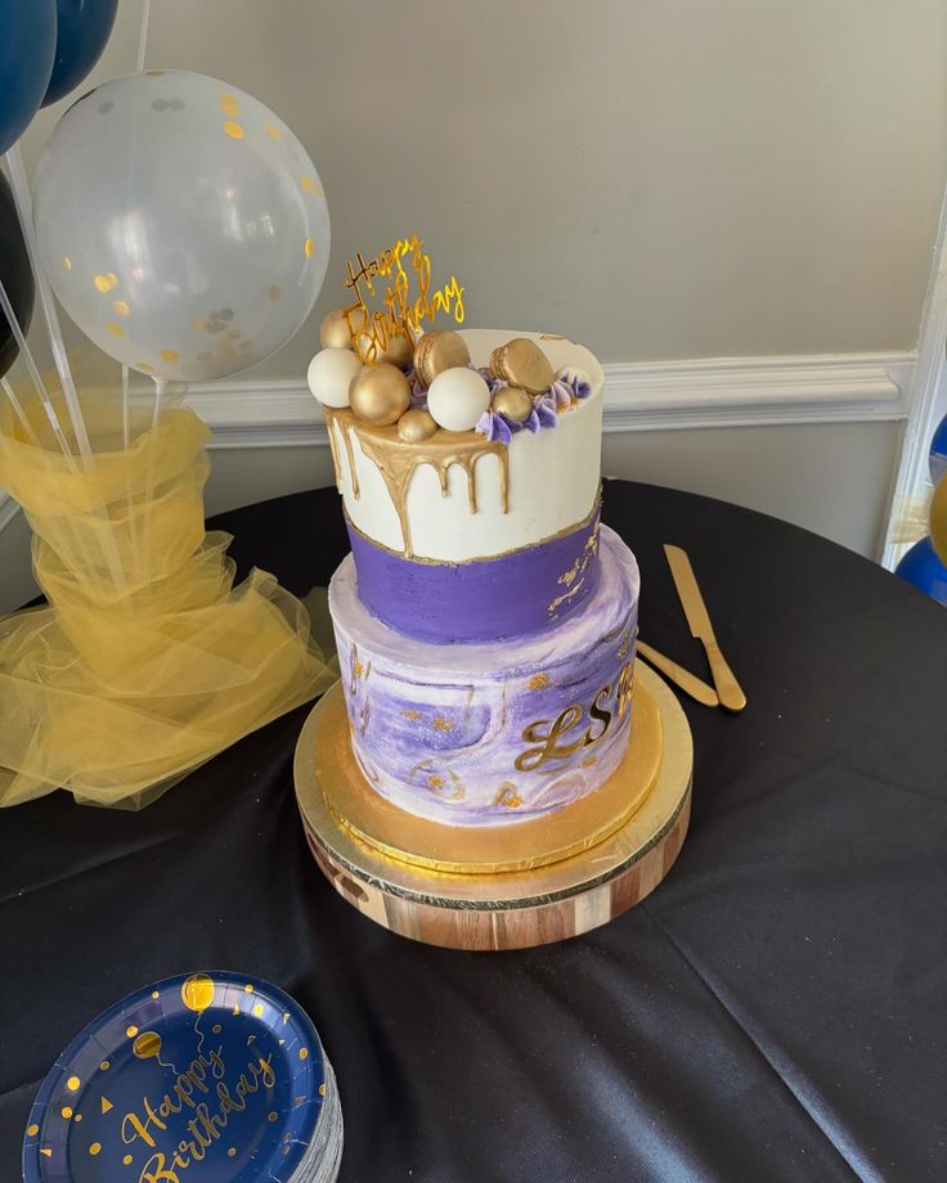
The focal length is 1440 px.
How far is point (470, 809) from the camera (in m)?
1.10
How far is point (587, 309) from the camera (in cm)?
158.8
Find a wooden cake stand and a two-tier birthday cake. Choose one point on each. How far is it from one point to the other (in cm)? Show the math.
Wooden cake stand: at (511, 855), depth ≈ 108.3 cm
Two-tier birthday cake: at (478, 626), depth ≈ 103.7 cm
Difference in the image plane ≈ 17.5 cm
Depth difference = 108.3 - 103.7 = 4.6 cm
Straight-line distance = sqrt(difference in the image plane^2 + depth difference^2) = sqrt(17.5^2 + 4.6^2) = 18.1 cm
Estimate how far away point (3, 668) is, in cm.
124.7
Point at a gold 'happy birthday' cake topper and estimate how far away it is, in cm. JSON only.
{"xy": [396, 298], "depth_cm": 101.2}
